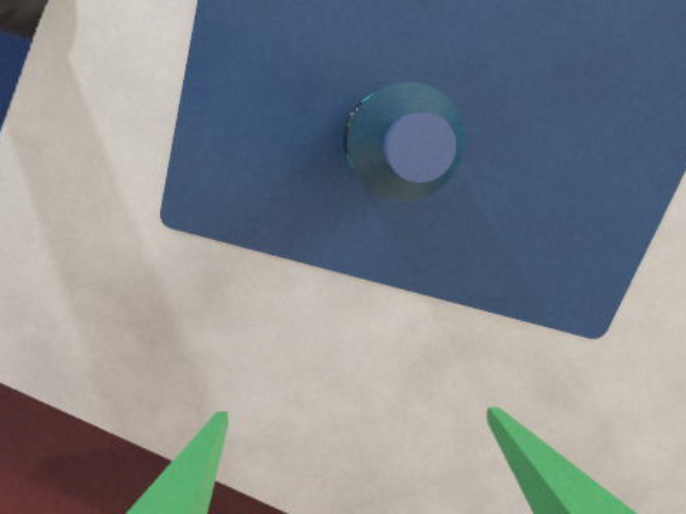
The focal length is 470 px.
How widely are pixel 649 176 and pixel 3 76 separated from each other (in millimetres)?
854

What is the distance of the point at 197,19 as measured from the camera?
0.308 metres

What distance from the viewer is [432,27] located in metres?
0.316

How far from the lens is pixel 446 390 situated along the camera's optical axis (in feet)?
1.300

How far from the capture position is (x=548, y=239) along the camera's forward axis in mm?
361

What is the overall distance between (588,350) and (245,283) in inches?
11.02

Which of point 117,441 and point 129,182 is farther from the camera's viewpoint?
point 117,441

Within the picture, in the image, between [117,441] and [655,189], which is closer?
[655,189]

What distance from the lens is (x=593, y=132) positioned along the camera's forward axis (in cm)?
34.0

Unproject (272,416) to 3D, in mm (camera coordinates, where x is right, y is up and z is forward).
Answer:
(-61, -136, 398)

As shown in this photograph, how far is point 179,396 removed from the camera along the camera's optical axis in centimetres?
38.9

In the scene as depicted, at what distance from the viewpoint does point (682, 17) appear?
12.66 inches

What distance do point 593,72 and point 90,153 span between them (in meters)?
0.356

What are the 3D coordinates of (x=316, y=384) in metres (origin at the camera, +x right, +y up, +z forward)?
(-0.023, -0.107, 0.391)

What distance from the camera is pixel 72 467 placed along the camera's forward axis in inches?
21.65

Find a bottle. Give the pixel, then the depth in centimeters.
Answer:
(406, 143), 20.7 centimeters

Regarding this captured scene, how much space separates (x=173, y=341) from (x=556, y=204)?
12.33 inches
